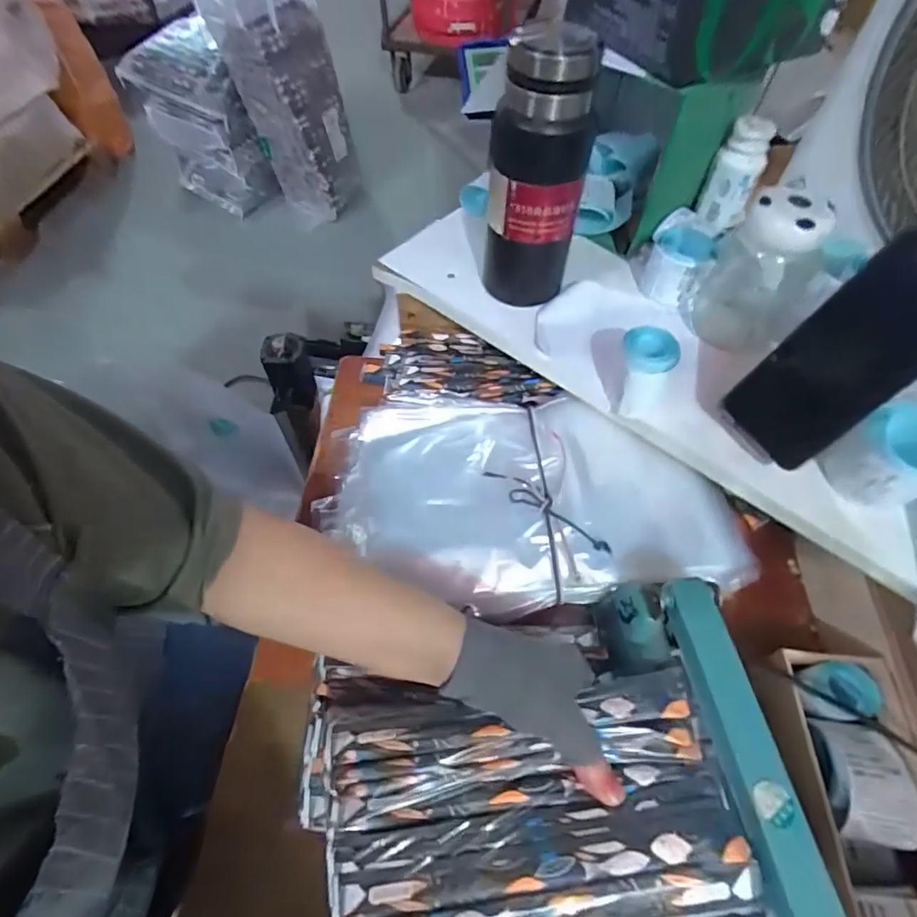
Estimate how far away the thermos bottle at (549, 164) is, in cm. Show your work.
Edges: (562, 21), (514, 307)
True size ≈ 25.5 cm
Size in pixels = sqrt((562 - 514)^2 + (307 - 21)^2) = 290 px
Focal length ≈ 520 px
Depth = focal length * true size / size in pixels = 520 * 25.5 / 290 = 45.7 cm
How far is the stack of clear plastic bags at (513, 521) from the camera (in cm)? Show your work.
Edges: (319, 527), (734, 513)
True size ≈ 39.8 cm
Size in pixels = sqrt((734 - 319)^2 + (527 - 513)^2) = 415 px
Depth = focal length * true size / size in pixels = 520 * 39.8 / 415 = 49.9 cm
